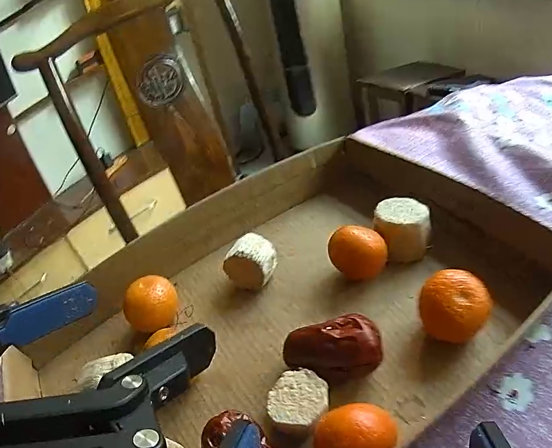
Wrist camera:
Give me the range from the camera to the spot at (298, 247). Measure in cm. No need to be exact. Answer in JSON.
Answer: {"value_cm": 28}
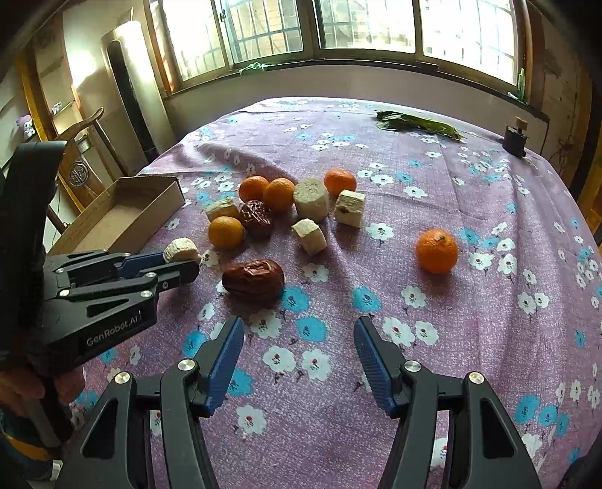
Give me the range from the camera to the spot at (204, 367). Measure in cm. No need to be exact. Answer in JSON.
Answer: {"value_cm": 7}
